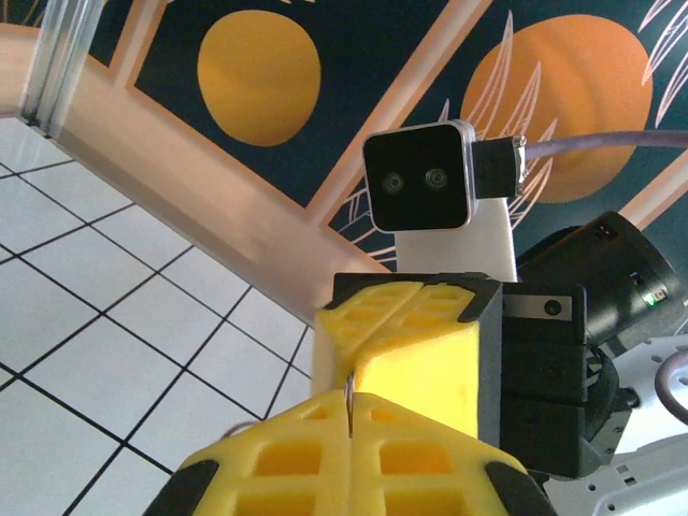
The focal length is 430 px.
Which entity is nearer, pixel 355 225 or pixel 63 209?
pixel 63 209

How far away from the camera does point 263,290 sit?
624mm

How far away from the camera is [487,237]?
17.4cm

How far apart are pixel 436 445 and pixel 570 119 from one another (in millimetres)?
584

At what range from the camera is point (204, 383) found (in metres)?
0.444

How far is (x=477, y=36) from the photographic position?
0.521 metres

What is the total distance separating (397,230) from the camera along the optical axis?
181mm

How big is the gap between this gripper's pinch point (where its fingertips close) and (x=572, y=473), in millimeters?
98

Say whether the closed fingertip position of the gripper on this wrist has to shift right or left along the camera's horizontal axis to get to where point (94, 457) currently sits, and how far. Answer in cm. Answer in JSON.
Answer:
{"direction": "left", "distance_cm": 19.5}

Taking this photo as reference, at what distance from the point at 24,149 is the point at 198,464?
0.638 meters

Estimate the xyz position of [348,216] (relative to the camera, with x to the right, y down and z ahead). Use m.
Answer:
(0.010, -0.066, 0.642)

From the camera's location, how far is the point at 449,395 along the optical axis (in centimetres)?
10.7

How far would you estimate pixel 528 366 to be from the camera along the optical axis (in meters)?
0.156

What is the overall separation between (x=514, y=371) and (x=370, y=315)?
7.1 cm

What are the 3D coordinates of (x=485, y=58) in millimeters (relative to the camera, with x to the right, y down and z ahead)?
(180, -253, 529)

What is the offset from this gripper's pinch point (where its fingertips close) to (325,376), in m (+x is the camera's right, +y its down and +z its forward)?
(-0.006, -0.004, 0.017)

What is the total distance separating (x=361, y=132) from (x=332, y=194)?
9.8 centimetres

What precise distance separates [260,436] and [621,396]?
269mm

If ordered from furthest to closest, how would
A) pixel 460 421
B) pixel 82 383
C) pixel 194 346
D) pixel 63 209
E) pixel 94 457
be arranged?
1. pixel 63 209
2. pixel 194 346
3. pixel 82 383
4. pixel 94 457
5. pixel 460 421

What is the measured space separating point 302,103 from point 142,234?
0.916 ft

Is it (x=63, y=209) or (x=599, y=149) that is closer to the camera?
(x=63, y=209)

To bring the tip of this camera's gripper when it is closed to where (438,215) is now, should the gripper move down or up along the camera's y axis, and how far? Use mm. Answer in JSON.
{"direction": "up", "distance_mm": 52}

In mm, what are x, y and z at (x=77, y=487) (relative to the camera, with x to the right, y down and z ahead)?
(-193, 166, 308)

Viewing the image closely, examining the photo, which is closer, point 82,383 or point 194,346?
point 82,383

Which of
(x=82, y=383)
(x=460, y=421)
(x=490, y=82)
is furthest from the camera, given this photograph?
(x=490, y=82)

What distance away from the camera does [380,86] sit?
0.564m

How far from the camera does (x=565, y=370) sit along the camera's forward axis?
150 mm
